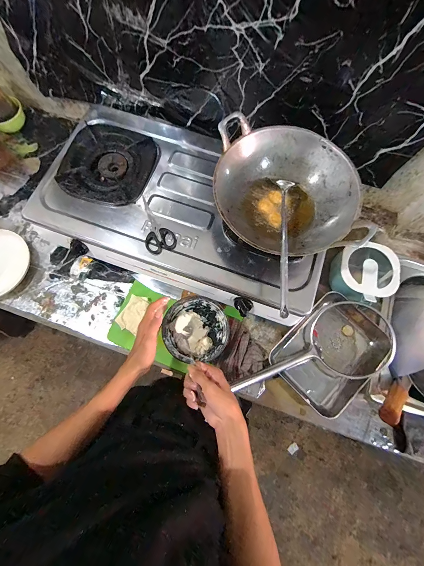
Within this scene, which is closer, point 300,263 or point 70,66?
point 300,263

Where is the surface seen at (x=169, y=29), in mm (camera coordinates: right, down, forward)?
(-82, -495, 498)

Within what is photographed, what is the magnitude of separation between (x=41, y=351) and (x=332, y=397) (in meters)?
1.376

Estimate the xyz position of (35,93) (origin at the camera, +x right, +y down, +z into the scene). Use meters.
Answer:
(-0.521, -0.558, 0.750)

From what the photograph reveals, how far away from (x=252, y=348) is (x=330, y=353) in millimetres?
194

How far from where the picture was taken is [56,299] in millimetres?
653

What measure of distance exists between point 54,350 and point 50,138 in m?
1.008

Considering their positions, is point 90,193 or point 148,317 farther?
point 90,193

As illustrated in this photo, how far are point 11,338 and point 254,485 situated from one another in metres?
1.419

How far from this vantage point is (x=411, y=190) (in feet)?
2.094

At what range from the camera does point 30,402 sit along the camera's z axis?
48.82 inches

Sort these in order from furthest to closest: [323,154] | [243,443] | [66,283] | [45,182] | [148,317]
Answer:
[66,283] → [45,182] → [323,154] → [148,317] → [243,443]

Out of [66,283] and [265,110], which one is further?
[66,283]

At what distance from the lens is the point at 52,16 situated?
55.1cm

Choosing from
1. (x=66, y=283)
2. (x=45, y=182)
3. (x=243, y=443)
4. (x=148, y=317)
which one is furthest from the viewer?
(x=66, y=283)

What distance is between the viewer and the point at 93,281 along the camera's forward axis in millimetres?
670

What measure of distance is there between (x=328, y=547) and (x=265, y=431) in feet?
1.586

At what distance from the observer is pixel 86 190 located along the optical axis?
613mm

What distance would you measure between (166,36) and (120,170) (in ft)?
0.930

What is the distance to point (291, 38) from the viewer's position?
0.444 metres

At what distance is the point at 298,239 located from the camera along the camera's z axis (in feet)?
1.743

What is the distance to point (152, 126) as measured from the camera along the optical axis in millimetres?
728

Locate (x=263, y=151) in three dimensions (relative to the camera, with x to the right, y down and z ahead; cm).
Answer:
(11.4, -29.0, 56.2)
